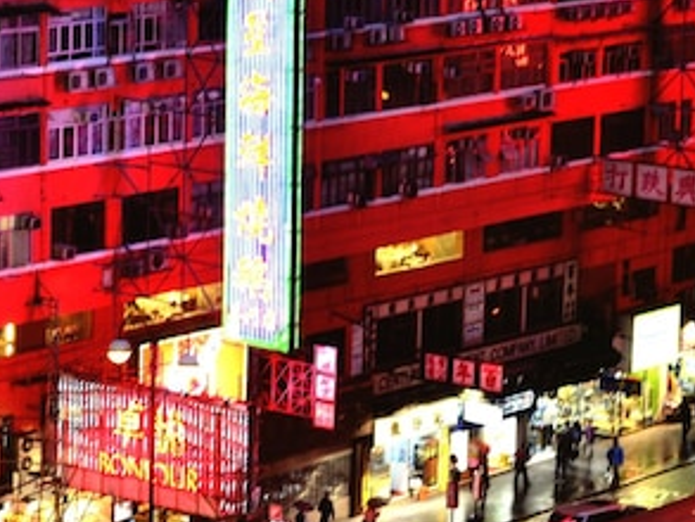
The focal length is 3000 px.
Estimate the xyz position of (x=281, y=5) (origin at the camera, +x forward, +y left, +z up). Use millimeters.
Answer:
(75911, 1680, 6447)

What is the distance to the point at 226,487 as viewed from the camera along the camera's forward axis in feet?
246

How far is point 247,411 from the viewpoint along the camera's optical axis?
7481cm

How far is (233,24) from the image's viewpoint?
76834 mm

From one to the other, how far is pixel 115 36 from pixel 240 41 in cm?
419

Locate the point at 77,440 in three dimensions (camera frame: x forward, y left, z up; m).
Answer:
(76.96, 6.95, -4.60)

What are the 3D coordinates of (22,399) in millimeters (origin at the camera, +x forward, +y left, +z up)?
(78273, 8494, -3626)

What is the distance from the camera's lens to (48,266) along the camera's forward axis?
78206 millimetres

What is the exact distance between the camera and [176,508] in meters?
76.1

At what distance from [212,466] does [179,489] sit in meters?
1.32

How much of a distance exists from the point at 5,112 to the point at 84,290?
581 cm

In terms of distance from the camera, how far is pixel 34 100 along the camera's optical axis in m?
77.0

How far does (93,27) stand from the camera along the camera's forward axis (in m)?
78.6

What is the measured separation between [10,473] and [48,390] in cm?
236

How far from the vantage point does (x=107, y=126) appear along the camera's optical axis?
79.5 metres

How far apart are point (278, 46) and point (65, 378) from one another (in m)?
10.1

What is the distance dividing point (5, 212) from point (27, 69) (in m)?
3.68

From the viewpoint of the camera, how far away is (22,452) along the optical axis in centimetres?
7769
